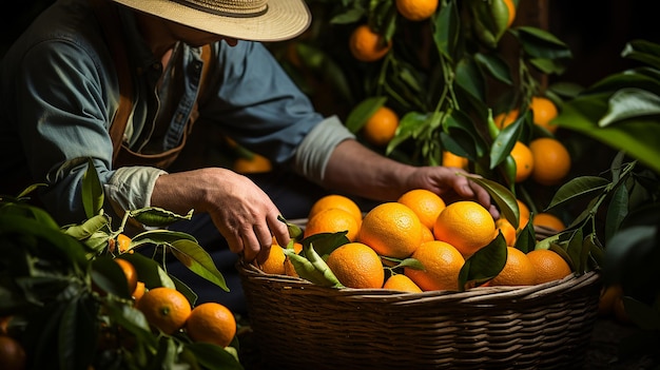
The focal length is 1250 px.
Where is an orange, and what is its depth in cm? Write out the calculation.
Location: (391, 230)
Edges: (362, 225), (422, 235)
Size in the image = √((422 − 362)² + (235 − 225)²) = 61 px
Actual size ≈ 8.0 cm
Depth = focal length × actual size ÷ size in the image = 1250 × 8.0 ÷ 61 = 163.9 cm
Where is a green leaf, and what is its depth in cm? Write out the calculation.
Location: (158, 216)
Edges: (129, 215), (191, 217)
Size in the image = √((191 − 129)² + (217 − 215)²) = 62 px
Actual size ≈ 7.7 cm
Depth = focal length × actual size ÷ size in the image = 1250 × 7.7 ÷ 62 = 155.2 cm
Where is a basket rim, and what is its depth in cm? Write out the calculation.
Location: (423, 295)
Edges: (236, 267), (594, 283)
Size in the image = √((594 − 236)² + (283 − 267)²) = 358 px
Actual size ≈ 44.5 cm
Depth = focal length × actual size ÷ size in the image = 1250 × 44.5 ÷ 358 = 155.4 cm
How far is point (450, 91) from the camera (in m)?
2.073
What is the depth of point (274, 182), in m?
2.130
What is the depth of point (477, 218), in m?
1.653
